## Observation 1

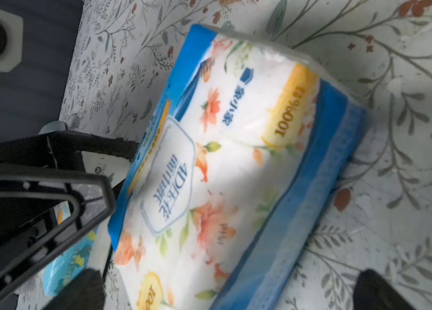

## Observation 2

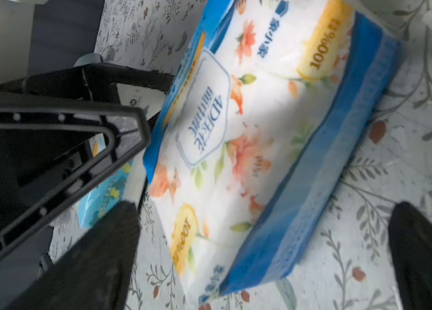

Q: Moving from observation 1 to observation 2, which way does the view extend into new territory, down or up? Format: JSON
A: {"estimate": "down"}
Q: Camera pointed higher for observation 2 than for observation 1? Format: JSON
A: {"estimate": "no"}
